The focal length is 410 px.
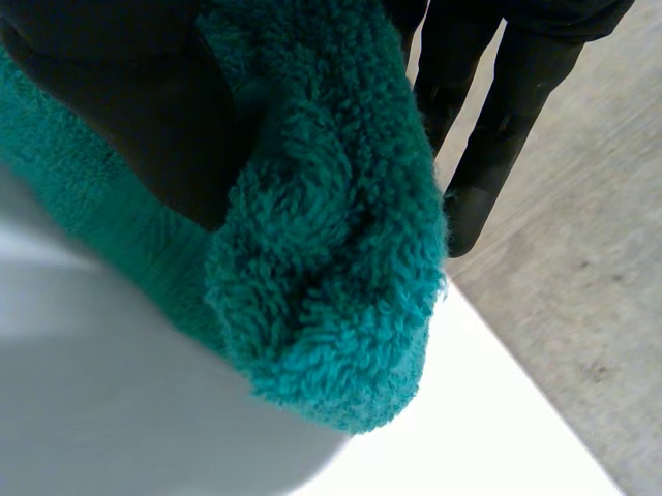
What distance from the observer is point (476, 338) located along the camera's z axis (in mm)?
455

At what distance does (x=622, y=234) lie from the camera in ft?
1.701

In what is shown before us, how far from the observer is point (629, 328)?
1.642 feet

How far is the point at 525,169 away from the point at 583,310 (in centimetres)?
21.0

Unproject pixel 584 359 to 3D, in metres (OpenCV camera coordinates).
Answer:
(0.332, 0.148, 0.520)

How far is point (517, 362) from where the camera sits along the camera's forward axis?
0.548 meters

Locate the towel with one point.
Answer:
[331,290]

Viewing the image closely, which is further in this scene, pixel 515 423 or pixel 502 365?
pixel 502 365

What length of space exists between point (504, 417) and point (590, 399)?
27.0cm

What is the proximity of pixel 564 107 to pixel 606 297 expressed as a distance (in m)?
0.269

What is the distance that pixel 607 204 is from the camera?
0.531 metres

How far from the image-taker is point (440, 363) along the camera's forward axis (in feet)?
0.987

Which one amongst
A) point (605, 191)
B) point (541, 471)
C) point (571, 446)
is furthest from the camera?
point (605, 191)

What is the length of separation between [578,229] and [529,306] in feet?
0.401

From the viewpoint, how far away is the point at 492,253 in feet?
1.964

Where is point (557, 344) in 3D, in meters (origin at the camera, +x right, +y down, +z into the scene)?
(0.306, 0.133, 0.539)

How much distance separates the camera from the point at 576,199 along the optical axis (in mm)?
551

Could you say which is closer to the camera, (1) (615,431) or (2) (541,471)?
(2) (541,471)
